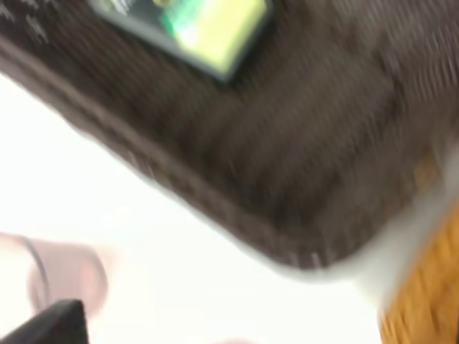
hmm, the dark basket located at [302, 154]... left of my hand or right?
right

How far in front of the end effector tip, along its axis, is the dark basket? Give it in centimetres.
~21.7 centimetres

